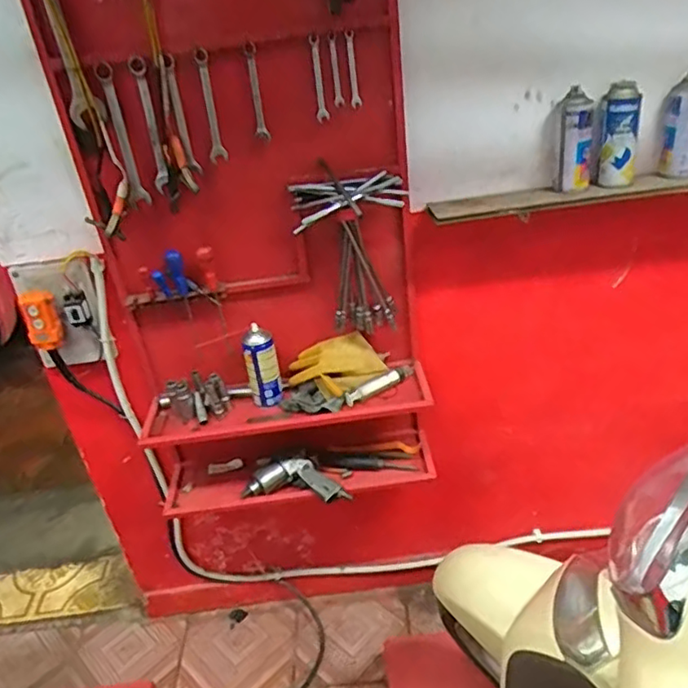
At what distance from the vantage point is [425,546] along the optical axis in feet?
5.43

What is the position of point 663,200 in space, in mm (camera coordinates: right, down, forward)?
(669, -301, 1278)

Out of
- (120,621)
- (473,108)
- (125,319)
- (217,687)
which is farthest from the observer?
(120,621)

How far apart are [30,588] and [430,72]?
195.1cm

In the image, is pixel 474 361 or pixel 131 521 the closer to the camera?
pixel 474 361

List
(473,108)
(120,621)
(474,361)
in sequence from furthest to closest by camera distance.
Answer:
(120,621) → (474,361) → (473,108)

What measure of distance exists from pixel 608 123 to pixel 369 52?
0.45 meters

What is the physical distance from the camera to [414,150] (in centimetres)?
113.5

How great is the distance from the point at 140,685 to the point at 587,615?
151.1cm

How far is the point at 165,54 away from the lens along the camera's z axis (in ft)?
3.27

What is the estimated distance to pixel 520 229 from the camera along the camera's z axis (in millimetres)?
1276

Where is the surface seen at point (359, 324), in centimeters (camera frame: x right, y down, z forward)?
(3.1, -4.0, 126.3)

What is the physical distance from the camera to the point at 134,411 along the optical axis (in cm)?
144.4

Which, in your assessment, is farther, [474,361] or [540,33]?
[474,361]

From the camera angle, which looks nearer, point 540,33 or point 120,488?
point 540,33

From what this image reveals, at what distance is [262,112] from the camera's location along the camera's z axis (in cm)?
105.8

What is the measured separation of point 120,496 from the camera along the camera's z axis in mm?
1601

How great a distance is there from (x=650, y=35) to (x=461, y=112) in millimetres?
355

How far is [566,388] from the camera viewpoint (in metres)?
1.51

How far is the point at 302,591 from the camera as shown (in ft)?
5.63

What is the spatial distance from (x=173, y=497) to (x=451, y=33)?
1.12 meters

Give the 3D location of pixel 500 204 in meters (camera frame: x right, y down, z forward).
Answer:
(0.292, -0.260, 1.138)

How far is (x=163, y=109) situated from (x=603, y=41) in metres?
0.80
